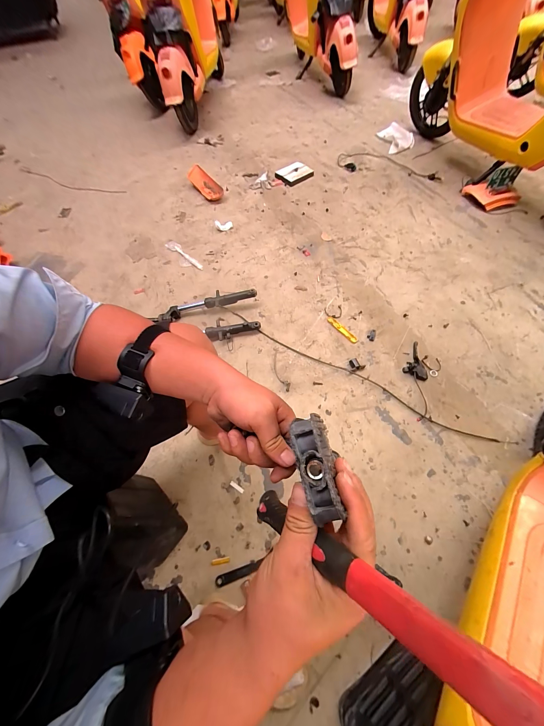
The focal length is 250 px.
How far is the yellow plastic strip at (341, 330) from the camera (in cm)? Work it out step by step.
Endpoints: (327, 317), (356, 342)
True size ≈ 15.8 cm
Size in pixels = sqrt((356 - 327)^2 + (342 - 317)^2) = 38 px
Depth = focal length * true size / size in pixels = 250 * 15.8 / 38 = 103.9 cm
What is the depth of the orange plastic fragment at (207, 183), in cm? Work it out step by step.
Endpoints: (189, 169), (220, 200)
True size ≈ 24.9 cm
Size in pixels = sqrt((220 - 189)^2 + (200 - 169)^2) = 44 px
Depth = focal length * true size / size in pixels = 250 * 24.9 / 44 = 141.5 cm
